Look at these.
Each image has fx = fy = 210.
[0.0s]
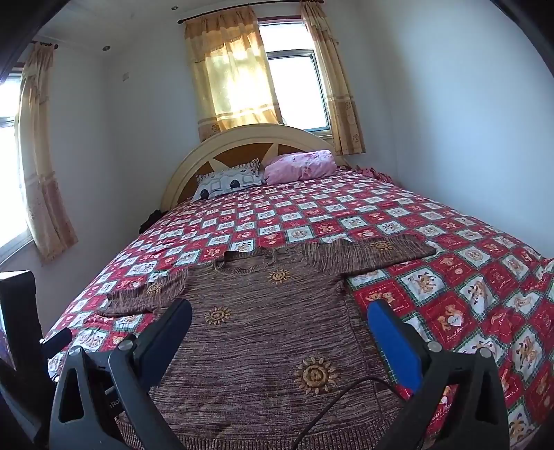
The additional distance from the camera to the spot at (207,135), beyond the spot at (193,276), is 1.2 m.
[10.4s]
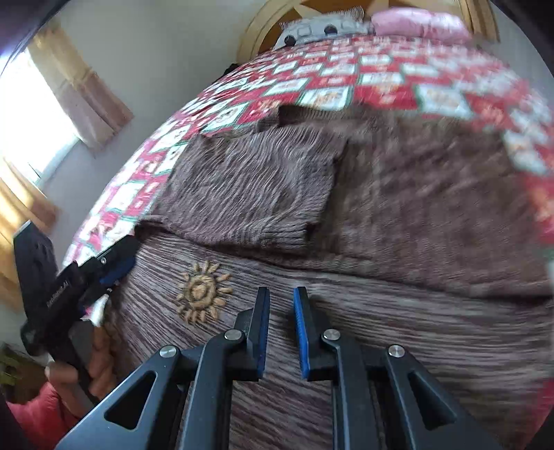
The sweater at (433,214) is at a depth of 0.1 m.
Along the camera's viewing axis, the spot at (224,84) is 0.7 m out.
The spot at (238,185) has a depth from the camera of 0.2 m.
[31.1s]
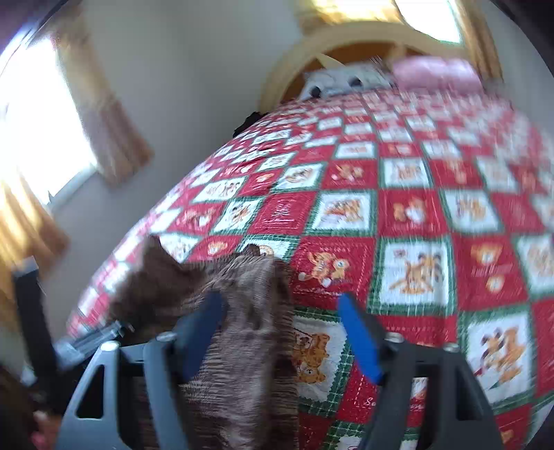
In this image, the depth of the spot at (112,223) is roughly 1.0 m.
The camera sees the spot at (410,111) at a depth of 0.5 m.
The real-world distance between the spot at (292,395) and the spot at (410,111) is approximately 0.8 m.
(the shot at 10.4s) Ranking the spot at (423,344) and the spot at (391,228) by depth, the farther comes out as the spot at (391,228).
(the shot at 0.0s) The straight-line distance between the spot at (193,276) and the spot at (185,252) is 0.2 m.
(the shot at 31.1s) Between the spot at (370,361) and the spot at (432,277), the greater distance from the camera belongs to the spot at (432,277).
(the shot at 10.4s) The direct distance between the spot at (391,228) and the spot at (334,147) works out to 0.1 m.
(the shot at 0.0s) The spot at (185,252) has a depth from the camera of 0.7 m.
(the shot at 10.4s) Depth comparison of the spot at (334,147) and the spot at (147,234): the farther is the spot at (147,234).
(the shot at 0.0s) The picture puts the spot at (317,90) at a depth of 1.7 m.
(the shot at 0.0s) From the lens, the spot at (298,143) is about 1.8 m away.
